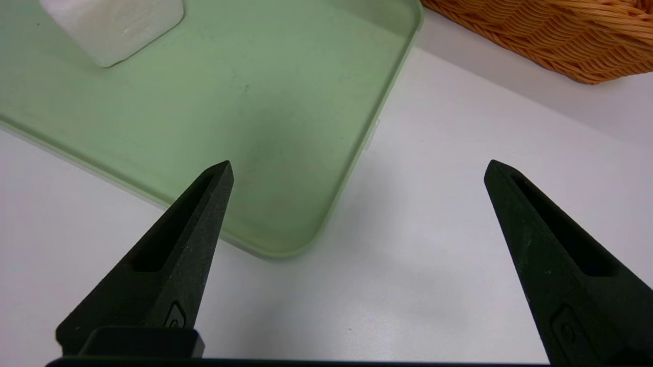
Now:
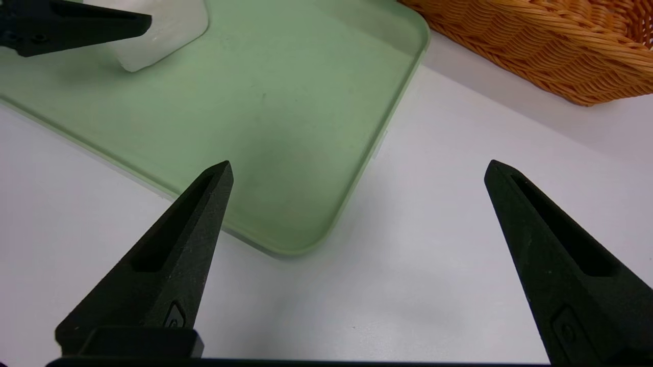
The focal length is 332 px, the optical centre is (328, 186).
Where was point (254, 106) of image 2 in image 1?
[237, 100]
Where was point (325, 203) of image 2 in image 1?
[317, 201]
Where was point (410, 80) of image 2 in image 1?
[404, 64]
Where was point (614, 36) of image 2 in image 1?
[624, 8]
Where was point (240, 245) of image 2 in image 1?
[229, 249]
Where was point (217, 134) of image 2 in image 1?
[199, 131]
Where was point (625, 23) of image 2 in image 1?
out of view
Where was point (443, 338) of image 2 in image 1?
[444, 336]
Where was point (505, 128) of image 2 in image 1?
[505, 111]
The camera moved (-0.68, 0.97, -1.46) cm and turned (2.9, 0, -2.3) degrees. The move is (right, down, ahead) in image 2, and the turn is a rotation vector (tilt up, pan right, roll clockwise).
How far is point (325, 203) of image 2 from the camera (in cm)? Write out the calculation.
In image 1: (317, 201)
Lens distortion: small
Without the rotation = (317, 201) rotated by (-2.9, 0, 2.3) degrees = (316, 217)
Parallax in y = 217 − 203 = 14 px
Pixels from centre = 217 − 186 = 31 px
Depth = (focal length × move down − pixels from centre × move ahead) / parallax = (332 × 0.97 − 31 × (-1.46)) / 14 = (322.04 − (-45.26)) / 14 = 367.3 / 14 = 26.2 cm
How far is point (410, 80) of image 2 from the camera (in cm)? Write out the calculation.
In image 1: (404, 64)
Lens distortion: small
Without the rotation = (404, 64) rotated by (-2.9, 0, 2.3) degrees = (407, 86)
Parallax in y = 86 − 80 = 6 px, too small to triangulate
Depth by eye ≈ 31.1 cm
